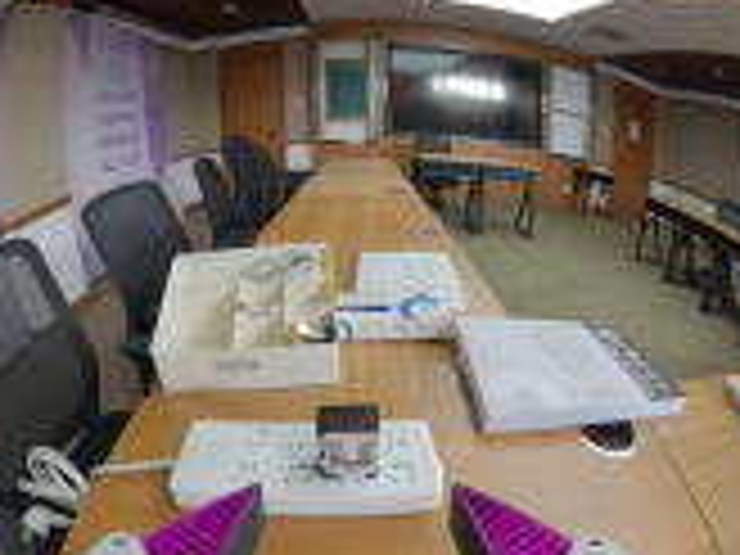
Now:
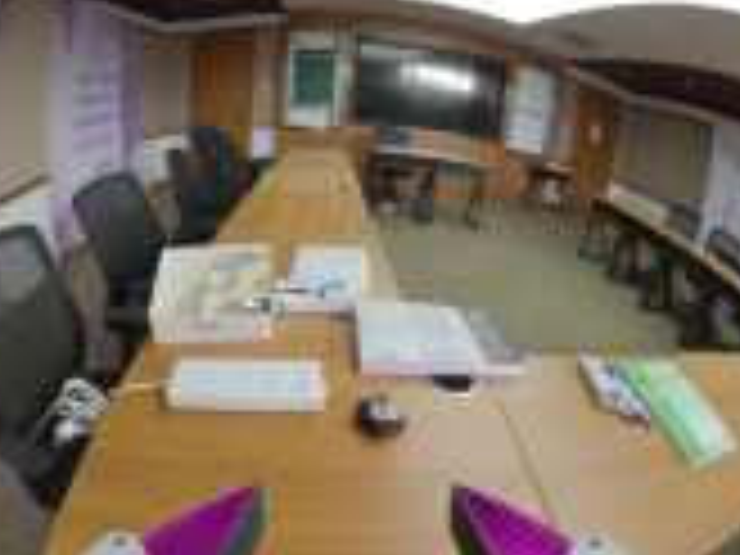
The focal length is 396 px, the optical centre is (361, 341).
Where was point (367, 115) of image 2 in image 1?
[405, 126]
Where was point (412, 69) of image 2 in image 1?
[444, 80]
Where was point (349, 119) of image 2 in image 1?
[387, 131]
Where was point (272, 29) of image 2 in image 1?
[299, 41]
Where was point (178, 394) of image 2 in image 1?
[190, 491]
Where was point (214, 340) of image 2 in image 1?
[251, 386]
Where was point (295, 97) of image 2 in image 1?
[329, 110]
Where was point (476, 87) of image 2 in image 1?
[508, 94]
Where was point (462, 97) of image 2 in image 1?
[496, 104]
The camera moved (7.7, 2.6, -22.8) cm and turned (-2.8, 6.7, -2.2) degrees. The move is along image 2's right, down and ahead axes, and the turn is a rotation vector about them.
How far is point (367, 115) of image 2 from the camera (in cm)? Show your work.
Match in image 1: (405, 126)
Lens distortion: too large to triangulate
Depth by eye: about 486.6 cm
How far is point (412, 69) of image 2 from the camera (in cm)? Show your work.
Match in image 1: (444, 80)
Lens distortion: too large to triangulate
Depth by eye: about 453.7 cm
